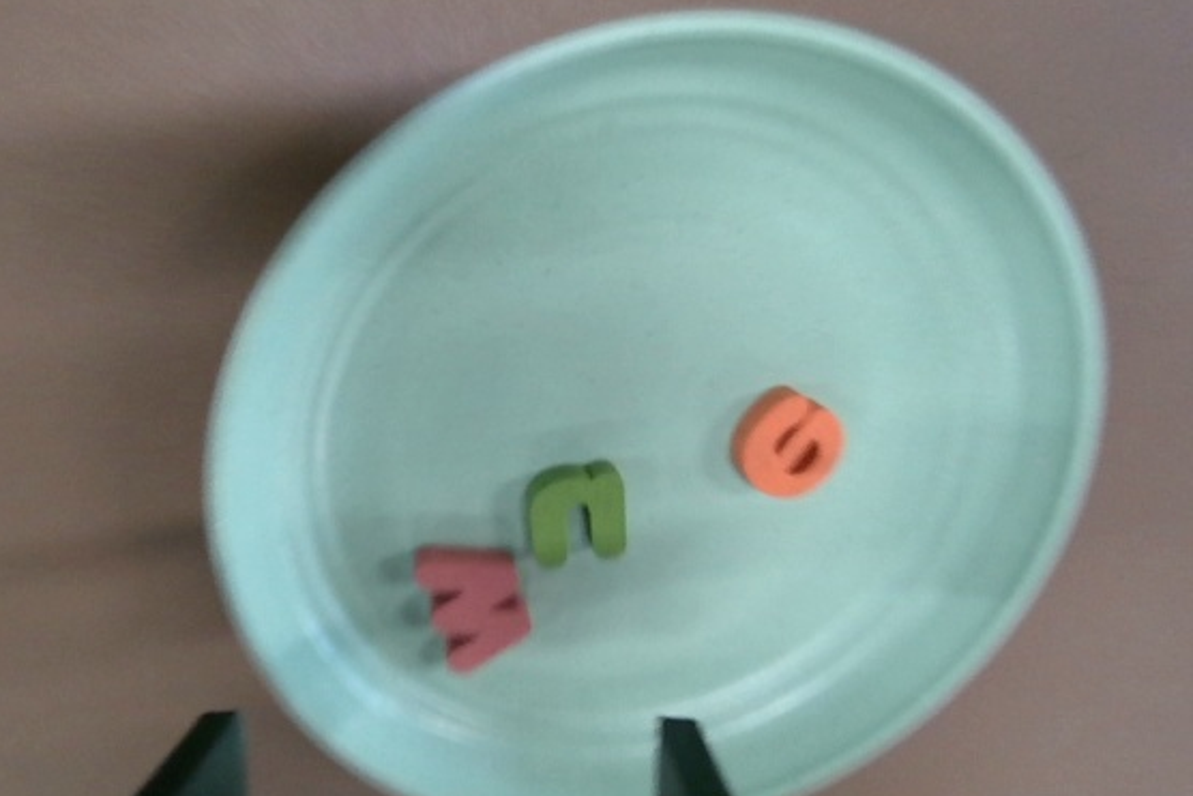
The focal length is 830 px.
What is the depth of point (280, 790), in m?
0.237
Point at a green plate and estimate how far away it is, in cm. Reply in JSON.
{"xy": [1022, 204], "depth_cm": 16.9}
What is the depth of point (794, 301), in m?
0.190
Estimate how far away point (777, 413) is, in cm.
19.6
